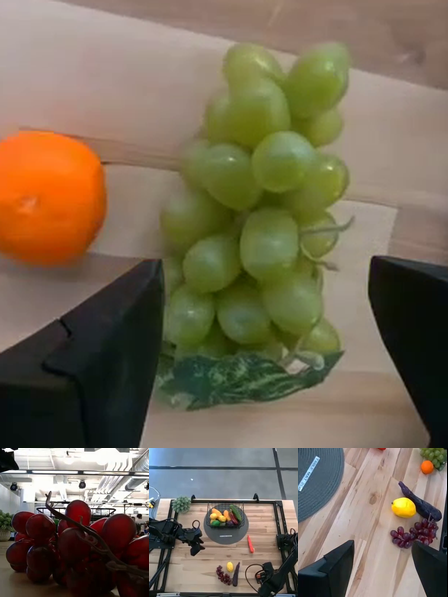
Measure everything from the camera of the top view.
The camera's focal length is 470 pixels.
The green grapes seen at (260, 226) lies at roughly 14.9cm from the camera.
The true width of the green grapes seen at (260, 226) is 1.8cm.
